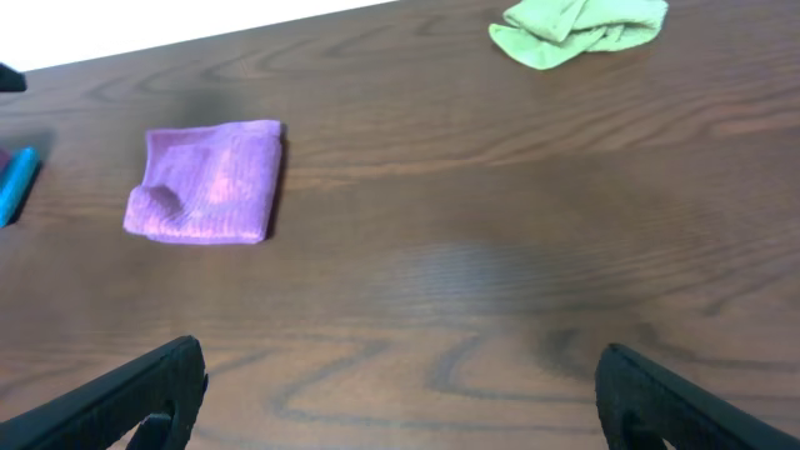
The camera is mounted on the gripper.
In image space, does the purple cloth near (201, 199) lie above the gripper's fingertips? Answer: yes
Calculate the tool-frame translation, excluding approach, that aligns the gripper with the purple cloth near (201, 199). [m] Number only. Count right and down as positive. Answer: [-0.219, 0.092]
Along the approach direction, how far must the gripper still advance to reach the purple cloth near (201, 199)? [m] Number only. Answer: 0.347
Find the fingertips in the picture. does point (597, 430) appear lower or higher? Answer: lower
